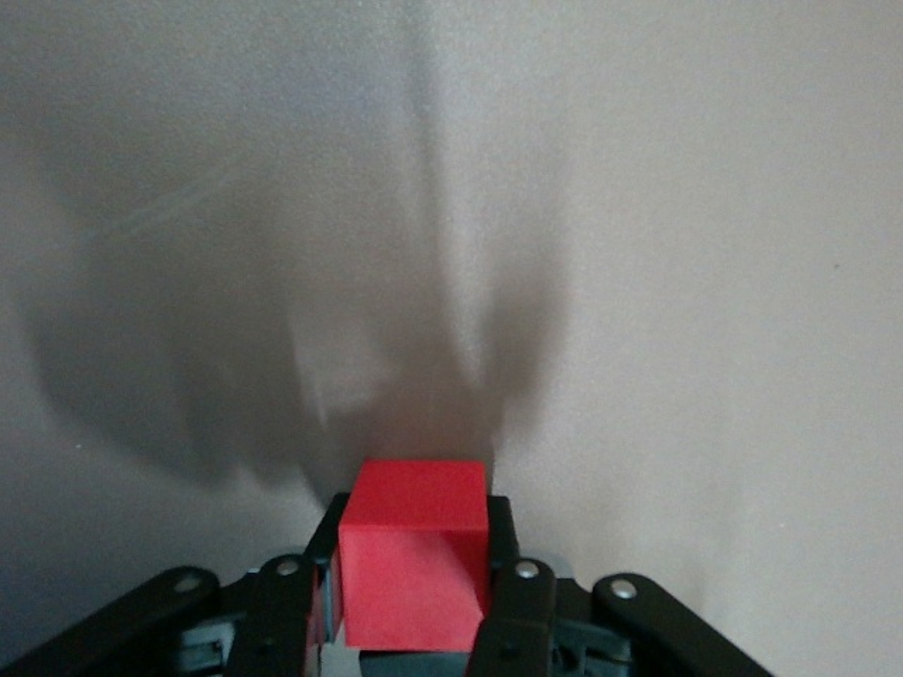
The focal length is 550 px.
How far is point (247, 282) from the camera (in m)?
0.15
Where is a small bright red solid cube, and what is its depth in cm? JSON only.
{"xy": [415, 521], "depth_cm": 13.5}
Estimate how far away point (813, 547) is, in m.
0.20
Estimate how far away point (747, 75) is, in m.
0.14
